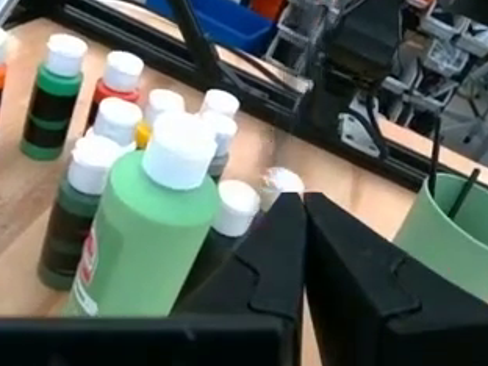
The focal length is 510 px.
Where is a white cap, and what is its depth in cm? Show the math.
Location: (179, 154)
Endpoints: (166, 187), (192, 117)
Apparent size = sqrt((192 - 166)**2 + (187 - 117)**2) = 75 px
Actual size ~ 3.1 cm
Distance from the camera = focal length * actual size / apparent size = 510 * 3.1 / 75 = 21.1 cm
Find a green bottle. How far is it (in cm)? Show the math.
Location: (158, 208)
Endpoints: (100, 204), (202, 240)
Apparent size = sqrt((202 - 100)**2 + (240 - 204)**2) = 108 px
Actual size ~ 4.5 cm
Distance from the camera = focal length * actual size / apparent size = 510 * 4.5 / 108 = 21.2 cm
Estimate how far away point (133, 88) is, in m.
0.39
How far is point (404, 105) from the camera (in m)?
2.16
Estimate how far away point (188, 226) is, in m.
0.20
